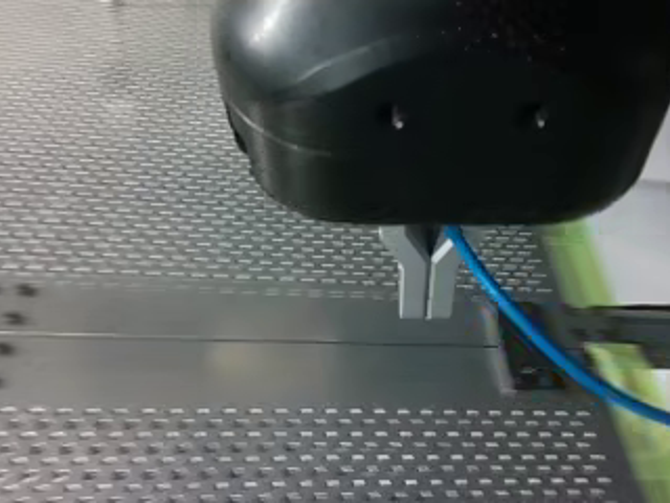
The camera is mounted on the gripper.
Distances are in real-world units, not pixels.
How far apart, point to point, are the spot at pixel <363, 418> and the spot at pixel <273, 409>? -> approx. 2.9 inches
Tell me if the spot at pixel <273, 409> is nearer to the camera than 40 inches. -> yes
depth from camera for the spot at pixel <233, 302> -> approx. 22.8 inches
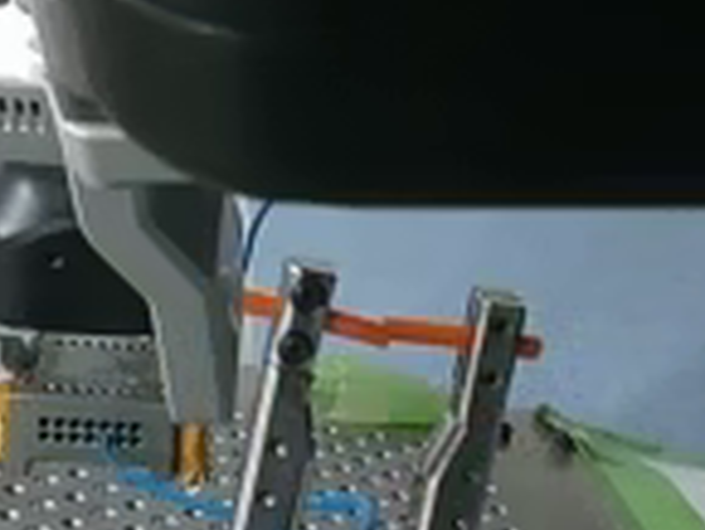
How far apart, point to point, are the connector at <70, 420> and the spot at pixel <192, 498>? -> approx. 5.6 inches
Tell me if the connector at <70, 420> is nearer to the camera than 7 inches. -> no
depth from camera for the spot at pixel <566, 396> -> approx. 29.6 inches
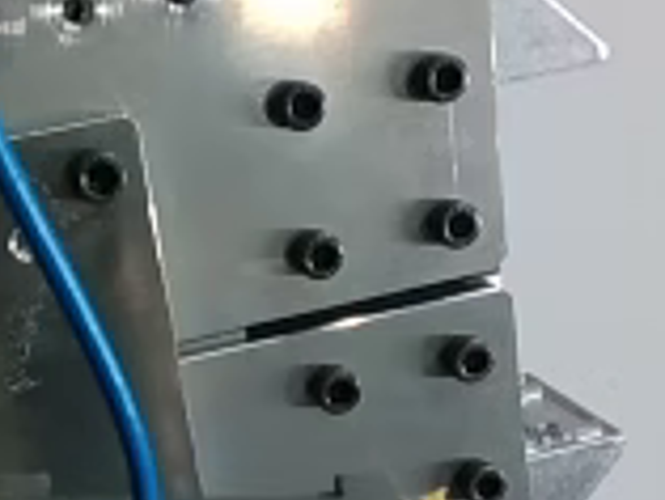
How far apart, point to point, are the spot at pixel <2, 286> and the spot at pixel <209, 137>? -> approx. 2.0 inches
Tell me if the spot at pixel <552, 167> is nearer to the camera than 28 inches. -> yes
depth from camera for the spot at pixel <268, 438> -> approx. 10.6 inches
